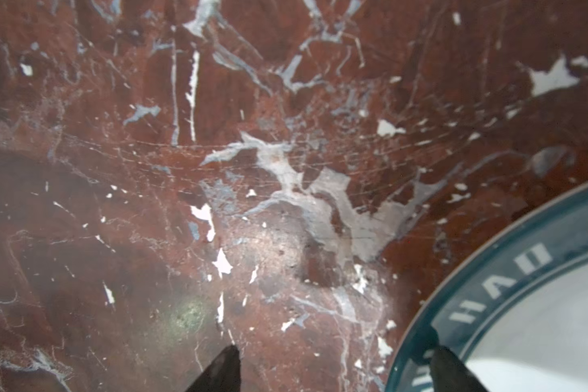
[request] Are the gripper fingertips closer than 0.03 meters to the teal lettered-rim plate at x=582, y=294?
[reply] no
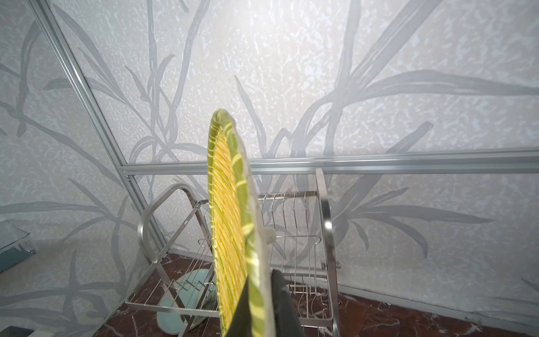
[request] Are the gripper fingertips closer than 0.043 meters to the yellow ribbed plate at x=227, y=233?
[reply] no
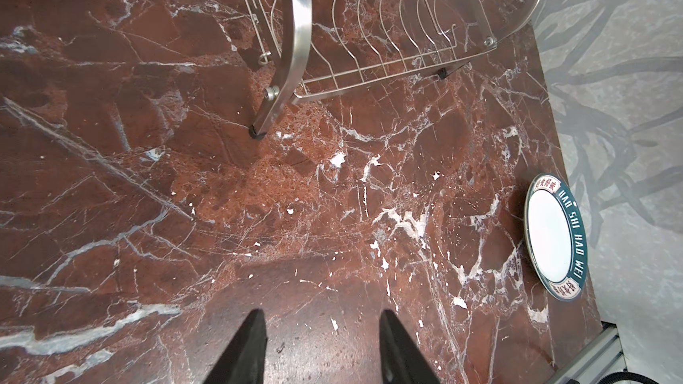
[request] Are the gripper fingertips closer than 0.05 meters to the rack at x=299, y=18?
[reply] no
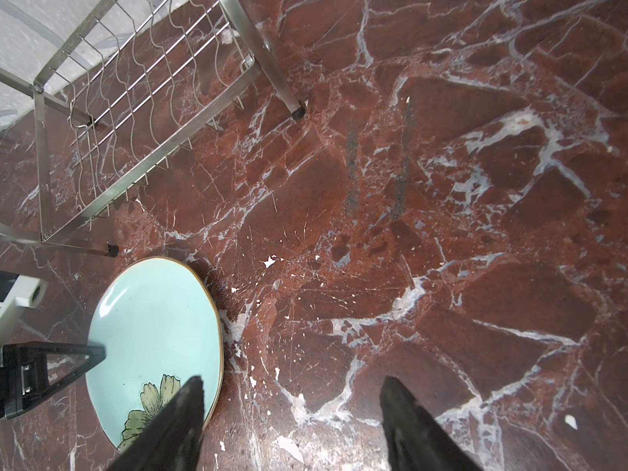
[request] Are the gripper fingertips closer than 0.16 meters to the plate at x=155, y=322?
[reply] no
